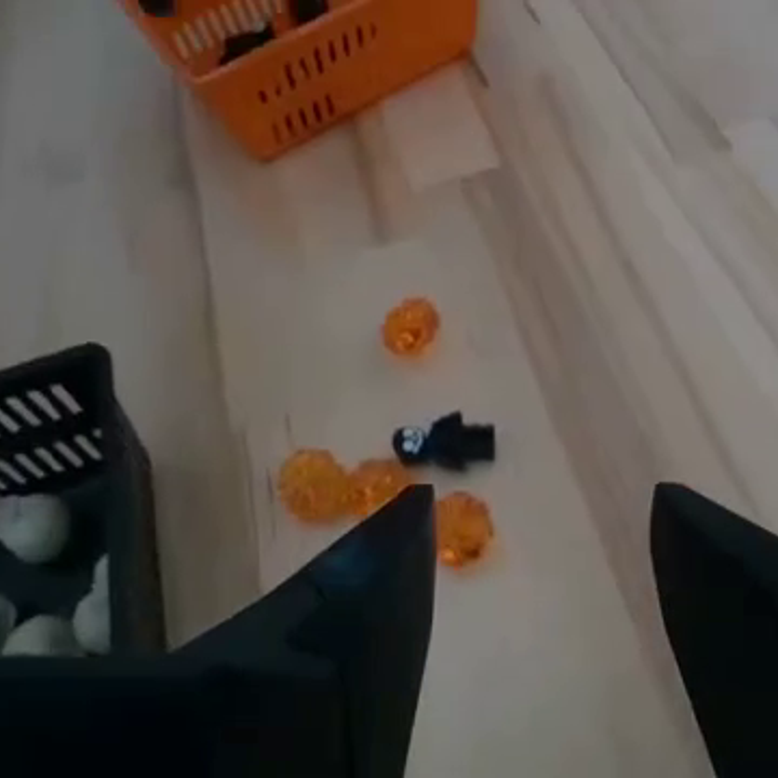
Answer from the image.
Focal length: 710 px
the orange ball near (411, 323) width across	0.021 m.
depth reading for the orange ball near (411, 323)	0.261 m.
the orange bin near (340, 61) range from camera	0.307 m.
